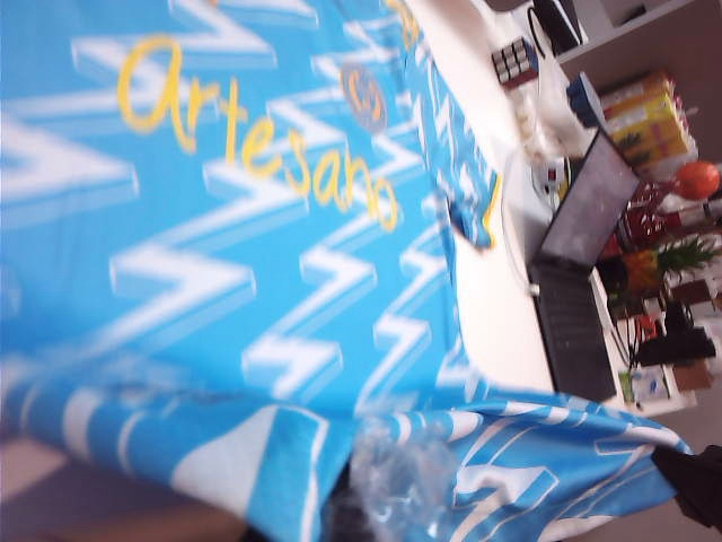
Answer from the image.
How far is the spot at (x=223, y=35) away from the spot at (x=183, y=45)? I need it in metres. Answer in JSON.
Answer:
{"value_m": 0.05}
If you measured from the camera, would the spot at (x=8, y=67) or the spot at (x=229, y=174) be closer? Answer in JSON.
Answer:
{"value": "spot at (x=8, y=67)"}
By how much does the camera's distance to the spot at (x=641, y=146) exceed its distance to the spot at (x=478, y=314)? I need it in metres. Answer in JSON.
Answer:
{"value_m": 0.40}
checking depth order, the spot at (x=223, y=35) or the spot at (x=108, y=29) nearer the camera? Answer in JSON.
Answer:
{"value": "spot at (x=108, y=29)"}
